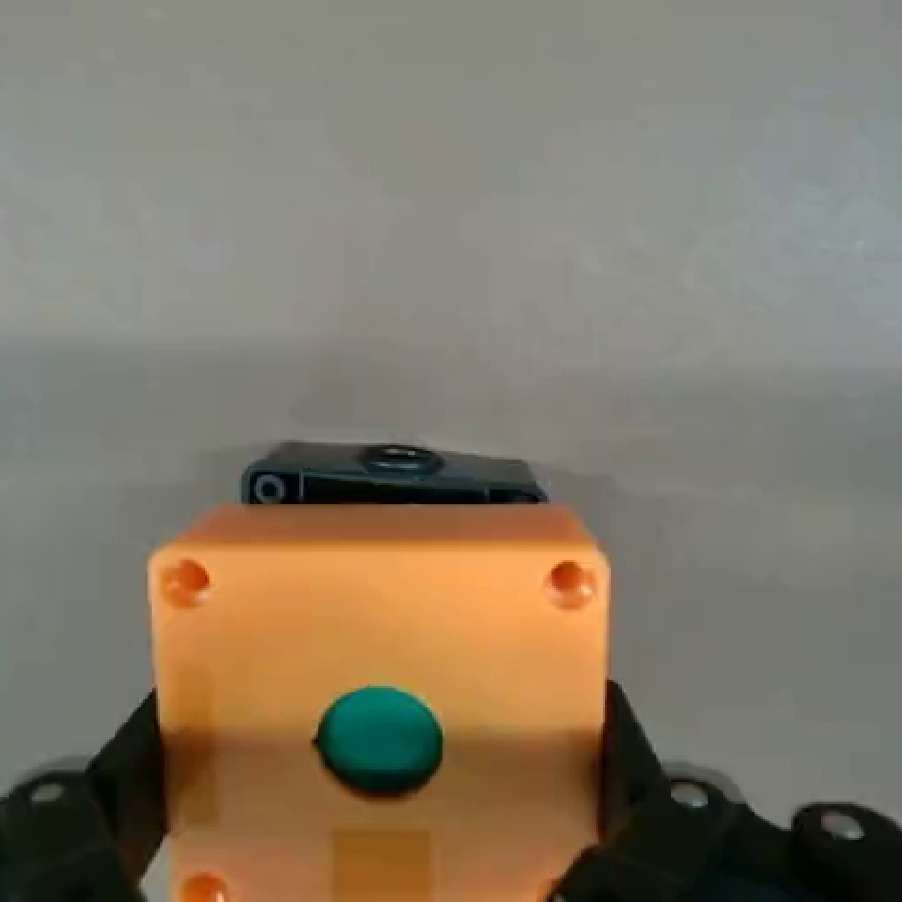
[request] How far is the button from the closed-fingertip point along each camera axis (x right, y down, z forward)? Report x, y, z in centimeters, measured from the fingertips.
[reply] (-0.1, -0.3, -3.0)
